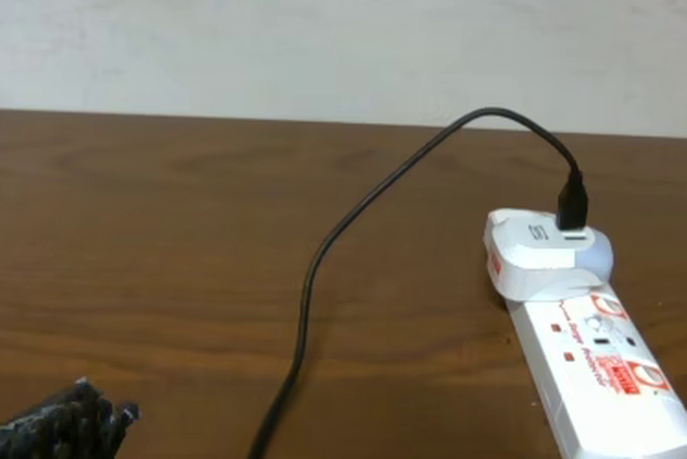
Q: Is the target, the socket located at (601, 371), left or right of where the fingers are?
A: right
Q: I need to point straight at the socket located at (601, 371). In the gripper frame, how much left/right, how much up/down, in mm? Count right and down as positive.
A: (108, 130)
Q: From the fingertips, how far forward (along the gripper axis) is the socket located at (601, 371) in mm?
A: 176
